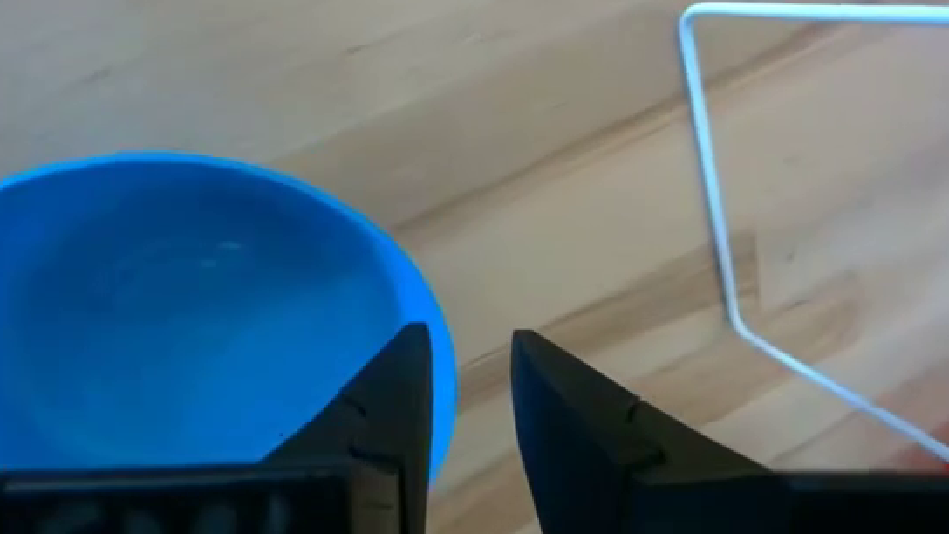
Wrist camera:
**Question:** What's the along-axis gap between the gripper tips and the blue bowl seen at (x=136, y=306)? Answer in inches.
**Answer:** 1.3 in

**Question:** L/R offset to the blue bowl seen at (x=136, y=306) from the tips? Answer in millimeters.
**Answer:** left by 84 mm

